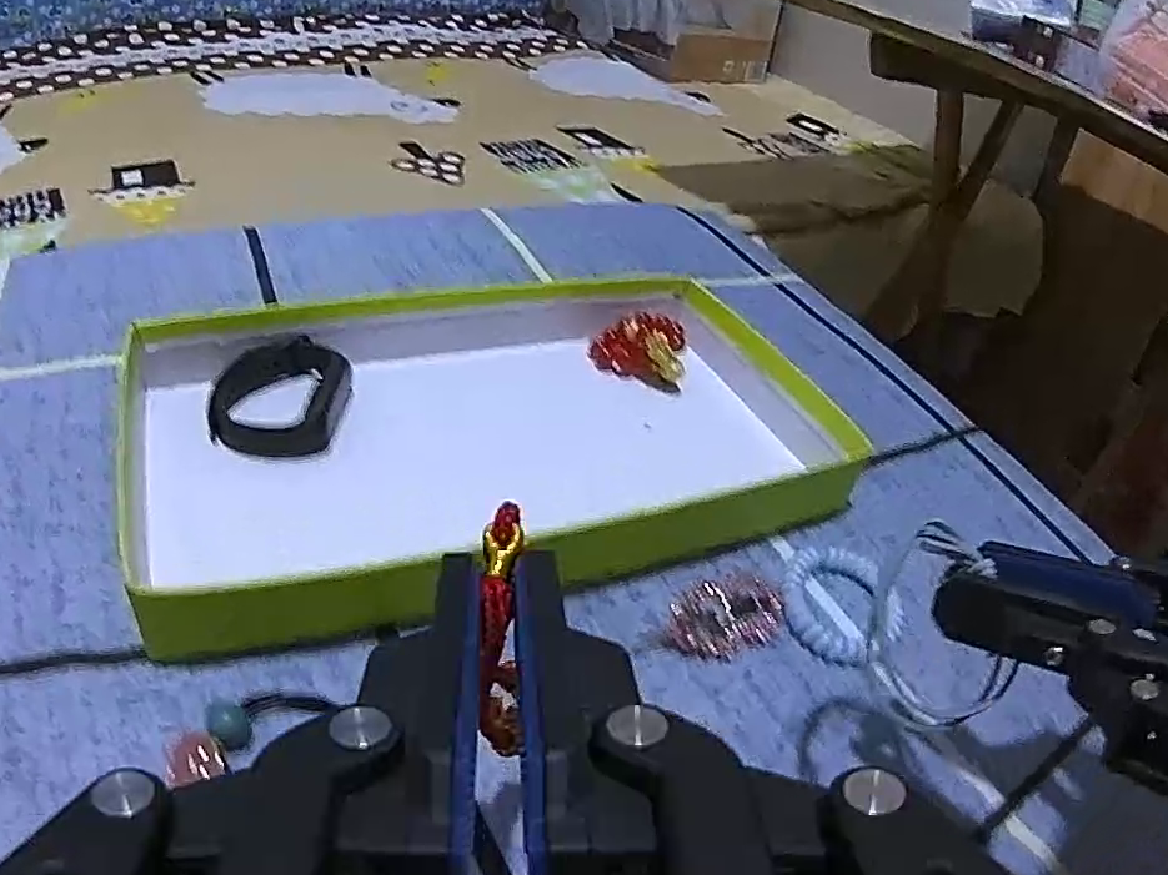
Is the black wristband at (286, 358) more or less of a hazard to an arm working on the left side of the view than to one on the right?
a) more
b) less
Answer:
a
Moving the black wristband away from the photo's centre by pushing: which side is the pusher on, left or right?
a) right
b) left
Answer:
a
